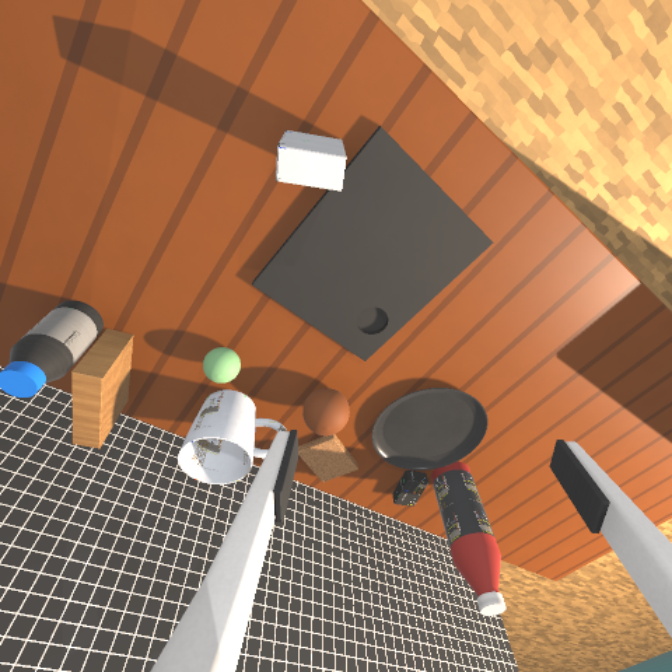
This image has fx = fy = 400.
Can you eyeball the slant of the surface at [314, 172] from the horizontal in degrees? 0
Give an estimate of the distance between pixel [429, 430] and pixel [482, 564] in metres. 0.170
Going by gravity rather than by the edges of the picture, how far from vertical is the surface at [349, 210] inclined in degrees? 90
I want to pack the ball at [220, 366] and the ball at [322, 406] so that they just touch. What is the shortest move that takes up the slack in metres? 0.085
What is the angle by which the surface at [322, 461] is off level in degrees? 0
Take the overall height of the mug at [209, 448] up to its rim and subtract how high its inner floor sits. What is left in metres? 0.077
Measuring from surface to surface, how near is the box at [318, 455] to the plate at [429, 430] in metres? 0.039
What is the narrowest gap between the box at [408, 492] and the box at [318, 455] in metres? 0.075
